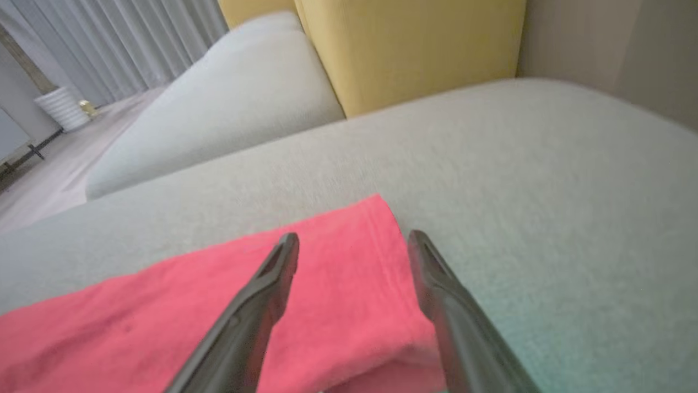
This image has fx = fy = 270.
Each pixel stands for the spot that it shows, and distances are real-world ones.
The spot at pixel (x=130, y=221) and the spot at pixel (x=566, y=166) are forty centimetres apart.
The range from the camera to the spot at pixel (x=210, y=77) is seventy-nine centimetres.
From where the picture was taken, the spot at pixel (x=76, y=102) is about two hundred sixty-seven centimetres away.
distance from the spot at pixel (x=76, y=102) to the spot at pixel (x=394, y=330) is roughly three hundred eighty-seven centimetres
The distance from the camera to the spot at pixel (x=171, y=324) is fourteen centimetres.
